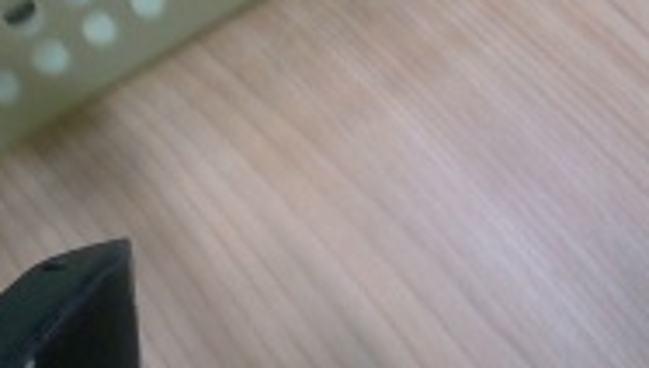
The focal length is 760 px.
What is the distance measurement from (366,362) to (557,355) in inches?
1.65

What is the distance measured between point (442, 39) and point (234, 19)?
63mm

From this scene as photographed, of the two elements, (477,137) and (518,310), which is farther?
(477,137)

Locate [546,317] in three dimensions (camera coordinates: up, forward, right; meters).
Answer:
(-0.030, 0.166, 0.050)

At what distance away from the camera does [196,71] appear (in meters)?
0.22

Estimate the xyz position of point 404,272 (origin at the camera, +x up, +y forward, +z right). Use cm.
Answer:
(-2.1, 17.8, 1.9)

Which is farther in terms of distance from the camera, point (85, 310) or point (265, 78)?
point (265, 78)

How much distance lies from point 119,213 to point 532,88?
0.374 ft

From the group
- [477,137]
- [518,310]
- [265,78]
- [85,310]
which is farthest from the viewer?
[265,78]

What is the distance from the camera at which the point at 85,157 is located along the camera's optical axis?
0.21 metres

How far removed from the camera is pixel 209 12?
0.23 metres

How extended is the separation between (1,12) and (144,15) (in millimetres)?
38

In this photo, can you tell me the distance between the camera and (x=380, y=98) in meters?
0.21

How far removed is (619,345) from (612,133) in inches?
2.25

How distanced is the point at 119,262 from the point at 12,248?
0.442 feet

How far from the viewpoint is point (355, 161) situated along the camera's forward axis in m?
0.20

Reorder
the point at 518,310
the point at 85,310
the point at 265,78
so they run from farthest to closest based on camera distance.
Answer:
1. the point at 265,78
2. the point at 518,310
3. the point at 85,310

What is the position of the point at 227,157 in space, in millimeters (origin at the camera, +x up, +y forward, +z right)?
(7, 205, -26)

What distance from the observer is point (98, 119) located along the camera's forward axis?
22.0cm

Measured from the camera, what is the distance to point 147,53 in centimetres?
22.2

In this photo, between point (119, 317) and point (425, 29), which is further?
point (425, 29)

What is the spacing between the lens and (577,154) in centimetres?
18.8

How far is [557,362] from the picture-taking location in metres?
0.16
